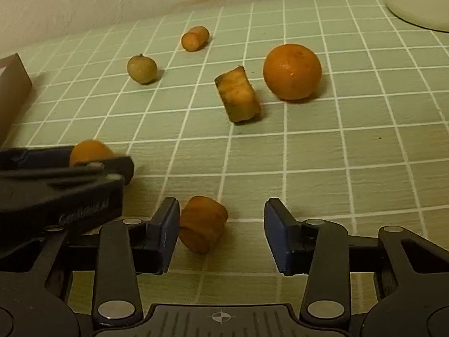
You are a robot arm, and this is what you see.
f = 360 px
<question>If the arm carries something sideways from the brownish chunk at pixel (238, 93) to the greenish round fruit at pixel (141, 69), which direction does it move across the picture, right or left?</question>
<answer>Left</answer>
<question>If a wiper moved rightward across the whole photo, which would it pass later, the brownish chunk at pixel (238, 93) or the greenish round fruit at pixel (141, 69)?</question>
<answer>The brownish chunk</answer>
